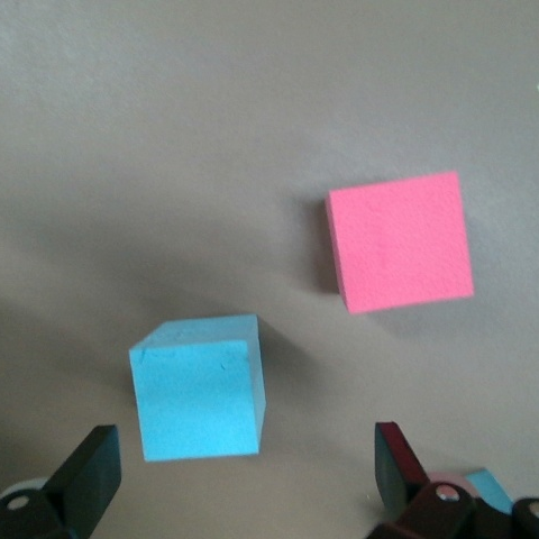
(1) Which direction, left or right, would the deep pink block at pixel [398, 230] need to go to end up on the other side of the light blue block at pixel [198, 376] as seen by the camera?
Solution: left
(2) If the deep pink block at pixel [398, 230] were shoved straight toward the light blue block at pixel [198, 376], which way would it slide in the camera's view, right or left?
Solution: left
